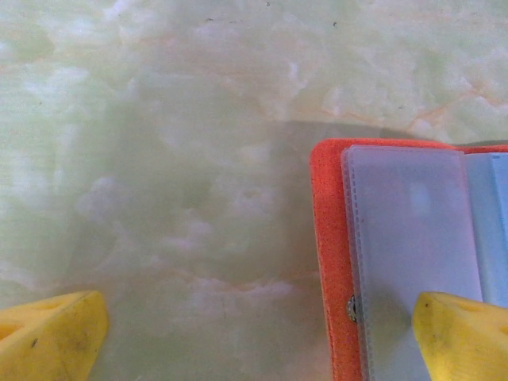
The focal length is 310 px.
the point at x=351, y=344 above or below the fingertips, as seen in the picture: Below.
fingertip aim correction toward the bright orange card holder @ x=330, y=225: 0.02 meters right / 0.01 meters up.
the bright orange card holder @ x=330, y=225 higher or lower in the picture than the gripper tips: Higher.
